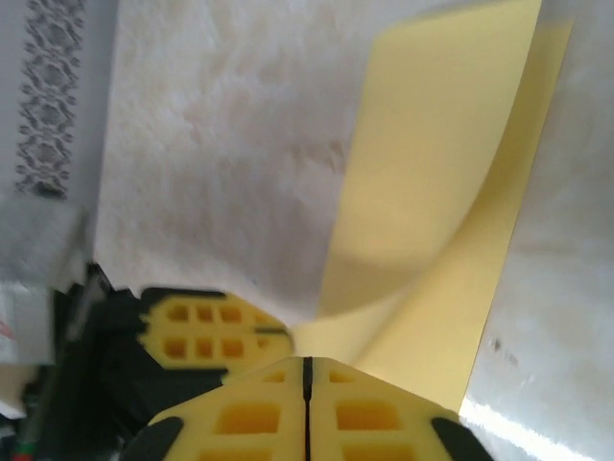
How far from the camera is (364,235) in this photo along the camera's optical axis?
0.217 m

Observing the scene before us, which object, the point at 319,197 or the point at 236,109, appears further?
the point at 236,109

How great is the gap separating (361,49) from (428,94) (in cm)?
5.8

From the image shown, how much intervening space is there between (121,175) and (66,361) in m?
0.439

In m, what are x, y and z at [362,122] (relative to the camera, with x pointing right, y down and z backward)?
(0.032, -0.066, -0.221)

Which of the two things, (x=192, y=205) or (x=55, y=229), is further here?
(x=192, y=205)

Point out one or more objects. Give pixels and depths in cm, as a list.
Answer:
- curled paper (432,221): 18.7 cm

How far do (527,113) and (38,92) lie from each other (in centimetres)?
66.9

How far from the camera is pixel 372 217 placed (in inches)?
8.38

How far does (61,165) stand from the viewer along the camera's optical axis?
60.3 centimetres

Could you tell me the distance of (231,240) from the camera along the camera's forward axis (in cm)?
31.7

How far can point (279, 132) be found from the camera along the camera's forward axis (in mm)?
276

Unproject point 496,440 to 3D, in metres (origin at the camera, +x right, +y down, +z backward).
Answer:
(0.082, 0.089, -0.161)

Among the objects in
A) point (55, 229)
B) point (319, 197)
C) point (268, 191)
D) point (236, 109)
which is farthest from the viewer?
point (236, 109)

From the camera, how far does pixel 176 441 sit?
0.189 feet

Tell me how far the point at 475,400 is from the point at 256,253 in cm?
17.8

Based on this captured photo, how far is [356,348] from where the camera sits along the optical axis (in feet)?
0.714

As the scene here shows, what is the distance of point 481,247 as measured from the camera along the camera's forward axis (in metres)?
0.169
